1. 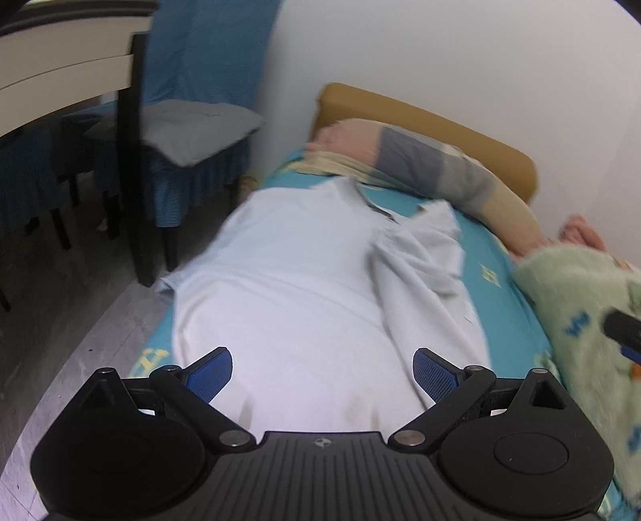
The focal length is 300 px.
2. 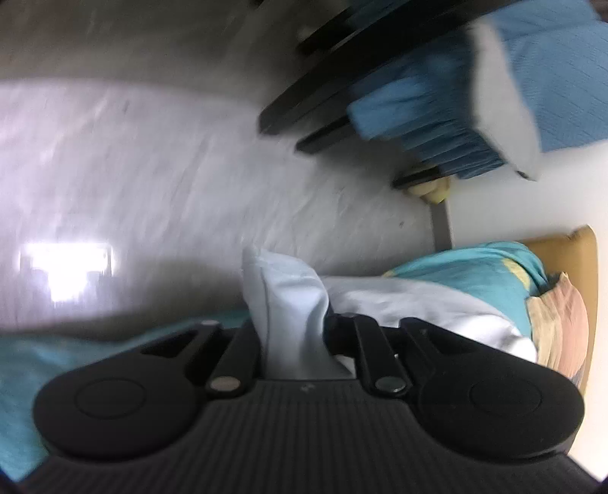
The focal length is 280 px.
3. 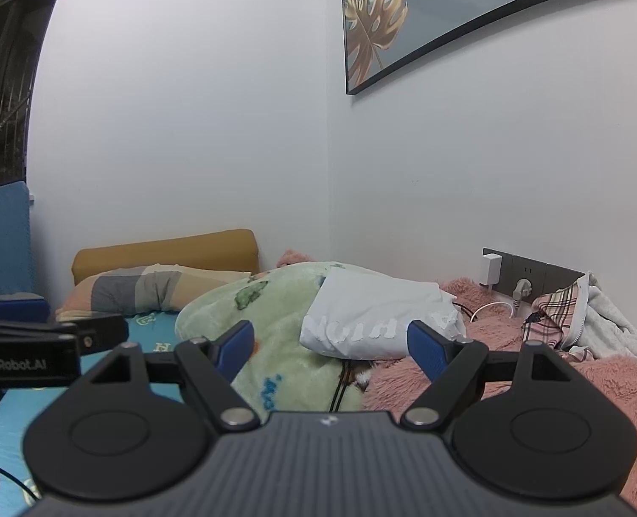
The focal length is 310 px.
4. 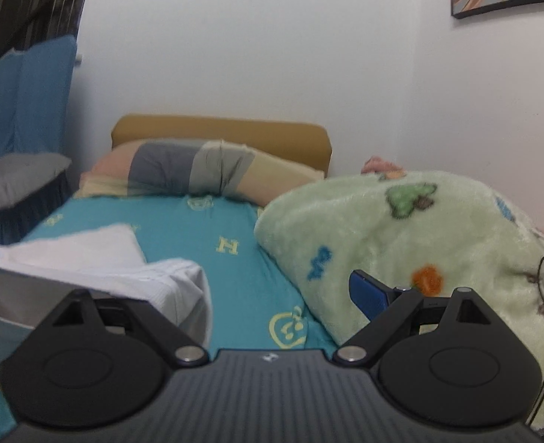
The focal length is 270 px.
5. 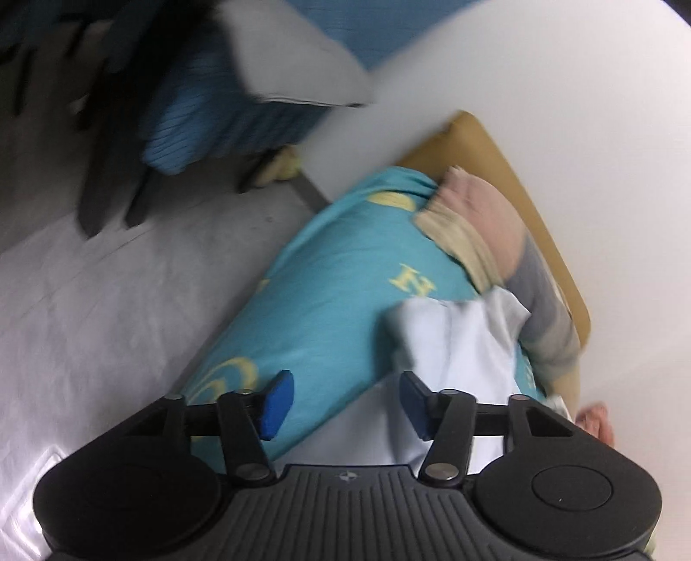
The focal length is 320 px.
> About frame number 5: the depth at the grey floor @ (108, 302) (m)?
0.410
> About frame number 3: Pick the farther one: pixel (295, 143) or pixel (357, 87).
pixel (295, 143)
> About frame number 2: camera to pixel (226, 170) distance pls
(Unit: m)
0.497
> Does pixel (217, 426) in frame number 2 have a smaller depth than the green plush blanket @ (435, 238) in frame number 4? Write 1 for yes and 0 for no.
1
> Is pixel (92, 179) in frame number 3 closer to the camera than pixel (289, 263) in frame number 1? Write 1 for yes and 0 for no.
0
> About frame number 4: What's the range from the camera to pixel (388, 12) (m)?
0.878
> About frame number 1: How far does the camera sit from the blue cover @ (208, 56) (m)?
0.755
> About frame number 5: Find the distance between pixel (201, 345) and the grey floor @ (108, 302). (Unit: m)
0.191
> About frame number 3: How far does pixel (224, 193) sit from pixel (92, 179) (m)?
0.655
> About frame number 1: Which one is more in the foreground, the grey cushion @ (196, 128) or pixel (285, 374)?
pixel (285, 374)
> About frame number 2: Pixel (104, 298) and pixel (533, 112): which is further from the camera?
pixel (533, 112)
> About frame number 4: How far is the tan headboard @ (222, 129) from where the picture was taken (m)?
0.941
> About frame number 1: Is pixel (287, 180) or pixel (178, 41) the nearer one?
pixel (287, 180)
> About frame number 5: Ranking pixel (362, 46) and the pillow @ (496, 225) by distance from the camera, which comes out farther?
pixel (362, 46)
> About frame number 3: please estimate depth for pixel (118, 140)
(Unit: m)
1.131
